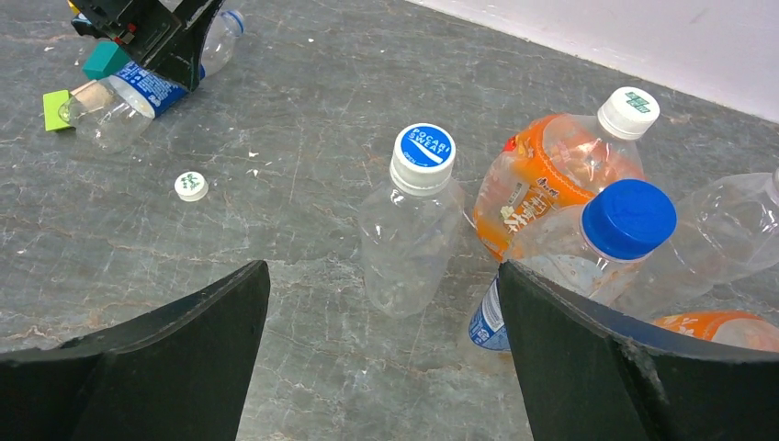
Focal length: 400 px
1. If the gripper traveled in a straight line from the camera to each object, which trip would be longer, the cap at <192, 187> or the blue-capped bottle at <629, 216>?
the cap
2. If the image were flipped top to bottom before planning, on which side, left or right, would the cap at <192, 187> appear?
left
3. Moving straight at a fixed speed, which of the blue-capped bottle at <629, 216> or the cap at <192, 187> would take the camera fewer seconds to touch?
the blue-capped bottle
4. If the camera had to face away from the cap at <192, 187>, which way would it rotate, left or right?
right
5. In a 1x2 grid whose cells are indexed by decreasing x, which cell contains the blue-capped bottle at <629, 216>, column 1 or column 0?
column 0
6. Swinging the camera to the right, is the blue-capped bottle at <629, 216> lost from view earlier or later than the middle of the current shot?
later
